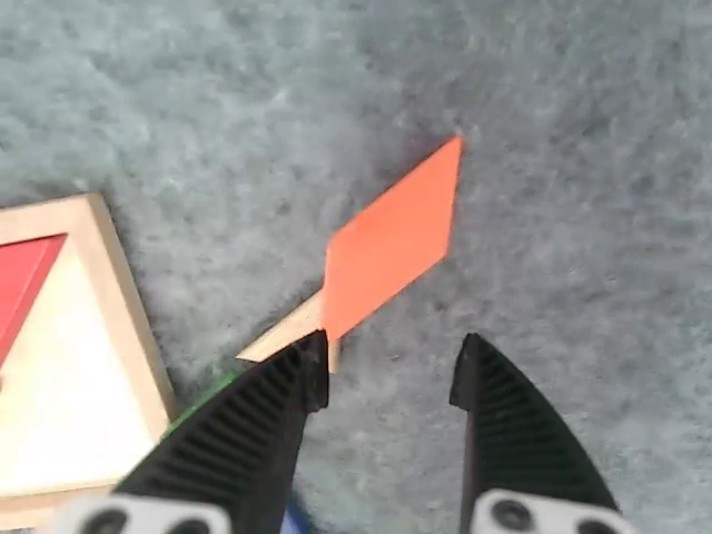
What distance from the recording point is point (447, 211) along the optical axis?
14.9 centimetres

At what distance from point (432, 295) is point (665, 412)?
0.094 metres

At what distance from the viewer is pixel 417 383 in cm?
18.1

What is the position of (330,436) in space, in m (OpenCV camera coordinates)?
(-0.007, 0.066, 0.193)

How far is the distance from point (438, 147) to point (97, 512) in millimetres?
122

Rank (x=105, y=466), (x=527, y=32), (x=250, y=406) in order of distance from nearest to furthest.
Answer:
1. (x=250, y=406)
2. (x=527, y=32)
3. (x=105, y=466)

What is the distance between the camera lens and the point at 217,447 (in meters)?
0.088

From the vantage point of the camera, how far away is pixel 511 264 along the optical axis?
6.38 inches

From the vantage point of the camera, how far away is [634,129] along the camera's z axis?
0.144m

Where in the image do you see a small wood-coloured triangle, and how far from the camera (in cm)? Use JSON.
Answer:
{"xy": [287, 332], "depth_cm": 17.3}

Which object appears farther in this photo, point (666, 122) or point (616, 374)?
point (616, 374)

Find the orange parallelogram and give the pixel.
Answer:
(391, 239)

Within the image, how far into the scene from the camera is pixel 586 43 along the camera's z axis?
13.7 centimetres

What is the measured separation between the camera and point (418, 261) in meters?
0.155

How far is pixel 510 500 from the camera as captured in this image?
7.5 cm

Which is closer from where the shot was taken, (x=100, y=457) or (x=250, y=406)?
(x=250, y=406)

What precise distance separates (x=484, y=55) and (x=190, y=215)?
101mm

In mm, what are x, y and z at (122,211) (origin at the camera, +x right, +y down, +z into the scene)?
(-74, -16, 166)

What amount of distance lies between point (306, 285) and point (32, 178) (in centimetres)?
9.4
